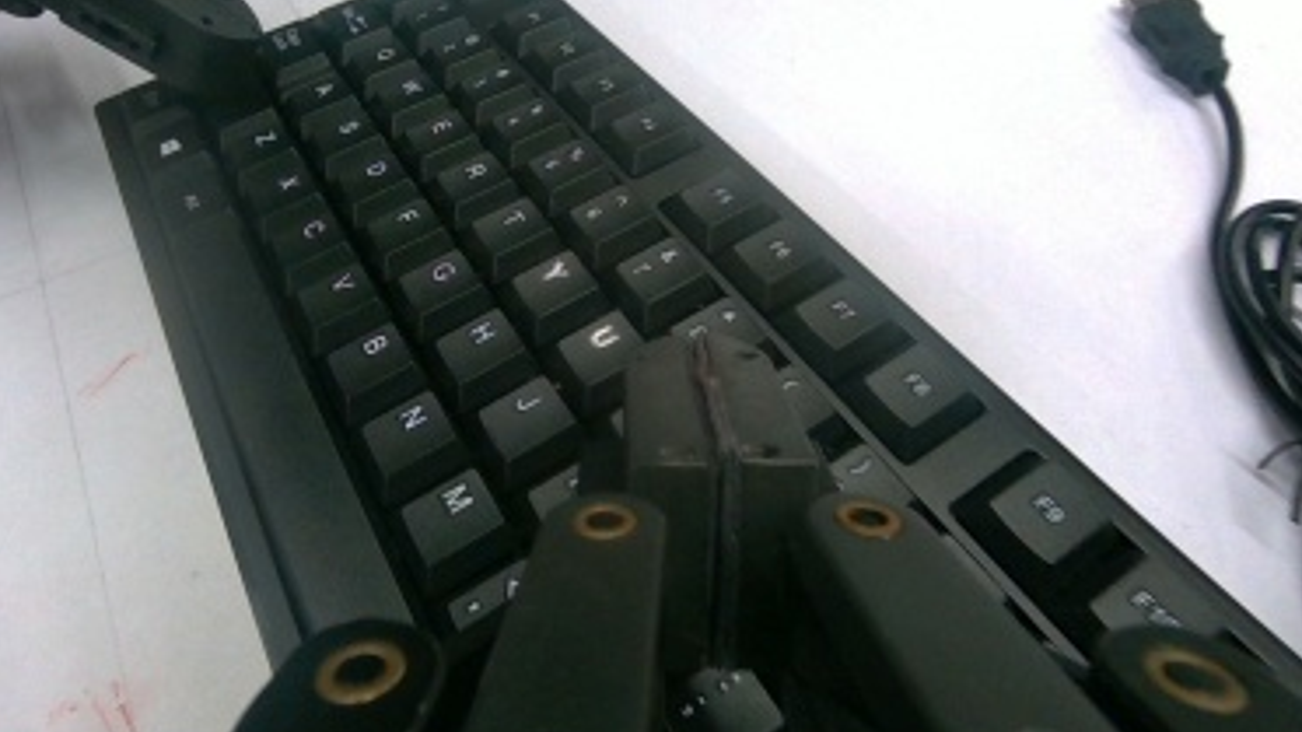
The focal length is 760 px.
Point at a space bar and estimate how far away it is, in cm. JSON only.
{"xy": [341, 590], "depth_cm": 12.1}
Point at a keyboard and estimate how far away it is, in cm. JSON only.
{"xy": [428, 236], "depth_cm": 16.1}
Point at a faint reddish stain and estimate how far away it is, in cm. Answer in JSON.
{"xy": [131, 358], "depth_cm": 17.2}
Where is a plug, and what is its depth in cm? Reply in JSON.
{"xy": [1170, 29], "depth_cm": 21.2}
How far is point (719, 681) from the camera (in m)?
0.100
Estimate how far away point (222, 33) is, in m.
0.182
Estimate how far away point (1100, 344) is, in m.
0.162
